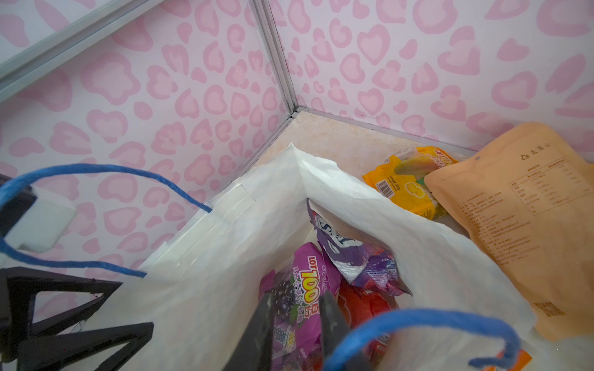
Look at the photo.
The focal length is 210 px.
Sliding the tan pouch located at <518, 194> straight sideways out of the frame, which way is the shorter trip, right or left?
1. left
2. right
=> 2
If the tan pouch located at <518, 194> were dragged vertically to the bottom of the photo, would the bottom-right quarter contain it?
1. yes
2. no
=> 1
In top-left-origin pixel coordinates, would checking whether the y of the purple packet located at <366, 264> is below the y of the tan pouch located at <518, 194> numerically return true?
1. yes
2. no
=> 2
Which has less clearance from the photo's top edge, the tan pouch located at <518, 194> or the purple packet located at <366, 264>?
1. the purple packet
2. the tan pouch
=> 2
